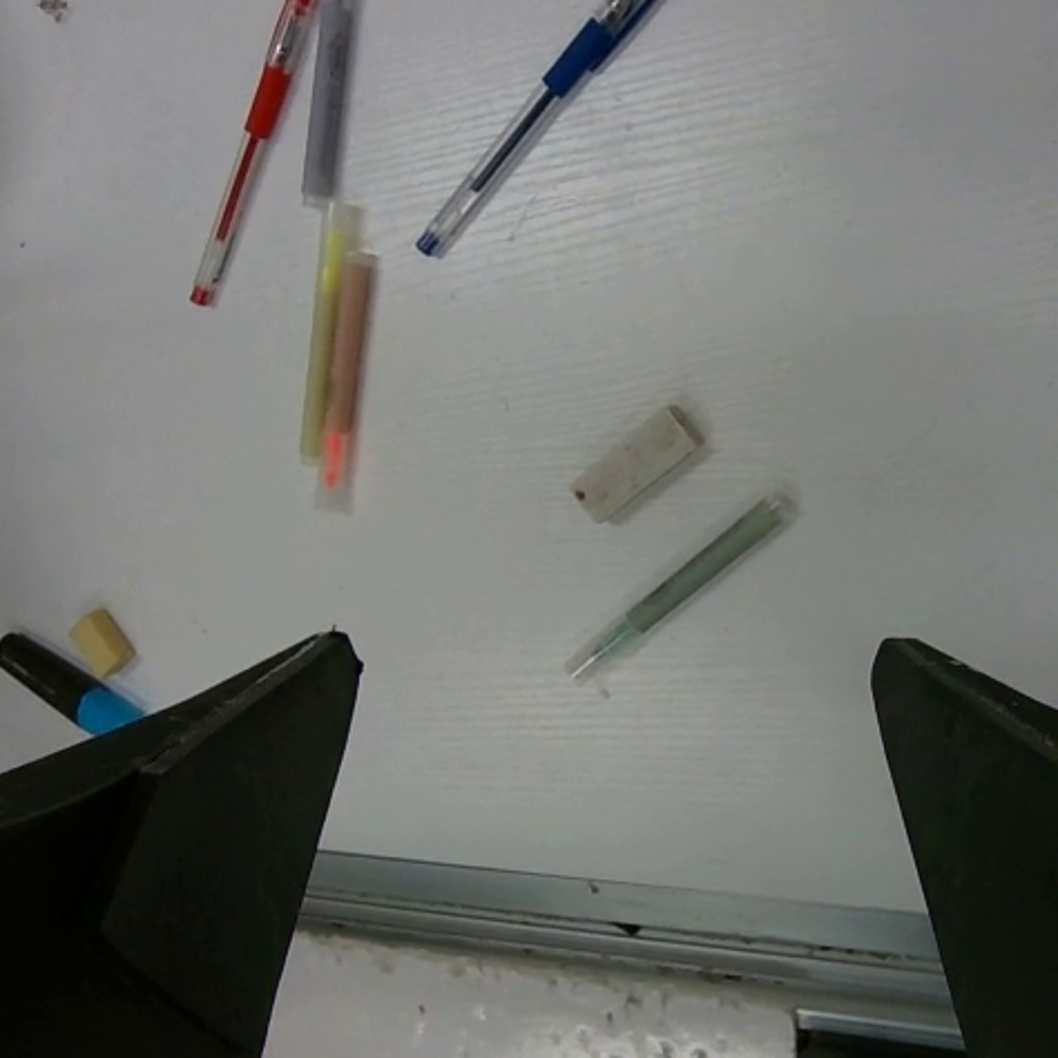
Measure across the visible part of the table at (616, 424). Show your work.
True span ≈ 34.4 cm
Endpoints: (616, 54), (616, 878)
Span in pixels = 878 - 54 = 824 px
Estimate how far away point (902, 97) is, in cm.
29.6
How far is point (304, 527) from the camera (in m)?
0.424
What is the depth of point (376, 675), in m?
0.426
